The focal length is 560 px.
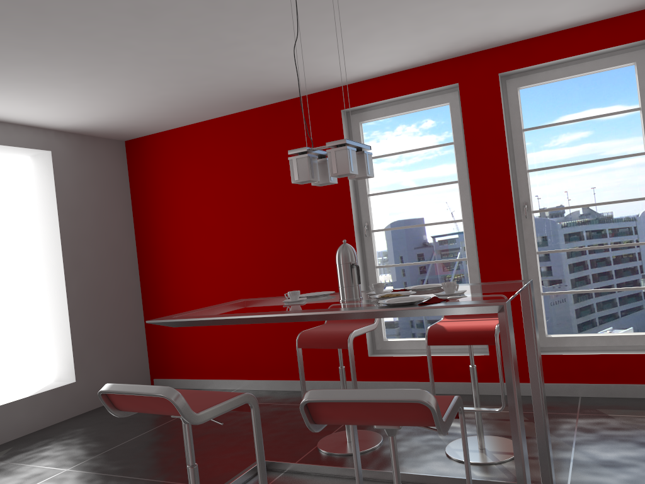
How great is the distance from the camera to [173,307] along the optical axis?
5.67m

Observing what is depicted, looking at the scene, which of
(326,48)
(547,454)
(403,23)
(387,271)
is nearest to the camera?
(547,454)

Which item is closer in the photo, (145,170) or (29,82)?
(29,82)

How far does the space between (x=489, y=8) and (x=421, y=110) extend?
1.21 metres

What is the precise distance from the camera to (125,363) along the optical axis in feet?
18.3

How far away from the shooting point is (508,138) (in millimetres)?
4266

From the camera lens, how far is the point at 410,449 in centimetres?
334

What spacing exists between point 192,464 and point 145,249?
399cm

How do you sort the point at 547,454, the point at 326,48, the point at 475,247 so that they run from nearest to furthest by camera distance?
the point at 547,454, the point at 326,48, the point at 475,247

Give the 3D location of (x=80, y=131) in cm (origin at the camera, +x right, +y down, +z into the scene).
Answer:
(-228, -104, 527)

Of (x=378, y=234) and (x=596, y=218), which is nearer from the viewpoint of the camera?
(x=596, y=218)

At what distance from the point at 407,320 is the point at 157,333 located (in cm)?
267

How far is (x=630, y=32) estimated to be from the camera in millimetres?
3764

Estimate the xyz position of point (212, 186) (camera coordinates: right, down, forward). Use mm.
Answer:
(-1060, -538, 5386)

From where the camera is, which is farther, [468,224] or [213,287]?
[213,287]

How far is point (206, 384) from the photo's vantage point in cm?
549

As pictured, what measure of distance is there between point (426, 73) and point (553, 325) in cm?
217

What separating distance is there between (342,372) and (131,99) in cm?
272

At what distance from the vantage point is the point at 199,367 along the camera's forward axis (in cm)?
555

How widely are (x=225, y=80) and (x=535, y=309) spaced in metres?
2.83

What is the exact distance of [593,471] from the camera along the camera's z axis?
2.80m

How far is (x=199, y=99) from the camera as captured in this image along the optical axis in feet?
15.3

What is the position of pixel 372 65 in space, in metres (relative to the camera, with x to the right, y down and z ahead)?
(0.38, -1.35, 4.26)
